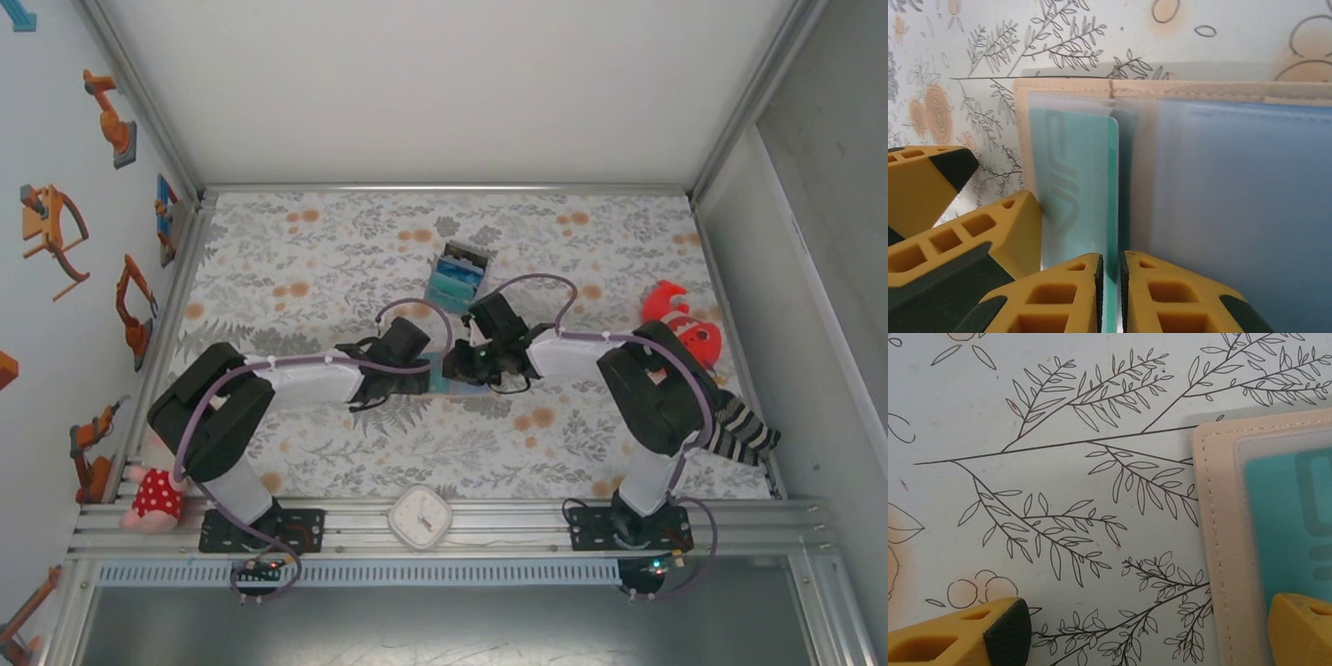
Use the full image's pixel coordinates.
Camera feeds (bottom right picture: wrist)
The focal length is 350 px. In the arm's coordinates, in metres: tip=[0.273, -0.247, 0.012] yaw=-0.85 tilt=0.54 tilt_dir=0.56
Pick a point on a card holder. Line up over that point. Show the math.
Card holder: pixel (1214, 536)
Spot straight below the gripper: (1146, 607)
Offset right in the picture ≈ 0.020 m
Offset up in the picture ≈ 0.020 m
Picture right, in the arm's axes = (cos(yaw), sin(yaw)) = (cos(-0.85), sin(-0.85)) = (0.660, -0.751)
Picture up, in the arm's axes = (-sin(yaw), cos(yaw)) = (0.751, 0.660)
Move = offset right × picture right + offset up × picture up = 0.020 × (0.660, -0.751) + 0.020 × (0.751, 0.660) = (0.028, -0.002) m
New position = tip + move = (0.273, -0.247) + (0.028, -0.002) = (0.301, -0.249) m
Distance to move = √(0.028² + (-0.002)²) = 0.028 m
Lined up already (within 0.02 m)? 0.028 ≥ 0.02, so no
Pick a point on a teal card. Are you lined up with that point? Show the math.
Teal card: pixel (1331, 528)
Spot straight below the gripper: (1146, 607)
Offset right in the picture ≈ 0.052 m
Offset up in the picture ≈ 0.021 m
Picture right, in the arm's axes = (cos(yaw), sin(yaw)) = (cos(-0.85), sin(-0.85)) = (0.660, -0.751)
Picture up, in the arm's axes = (-sin(yaw), cos(yaw)) = (0.751, 0.660)
Move = offset right × picture right + offset up × picture up = 0.052 × (0.660, -0.751) + 0.021 × (0.751, 0.660) = (0.050, -0.025) m
New position = tip + move = (0.273, -0.247) + (0.050, -0.025) = (0.323, -0.272) m
Distance to move = √(0.050² + (-0.025)²) = 0.056 m
Lined up (within 0.02 m)? 0.056 ≥ 0.02, so no
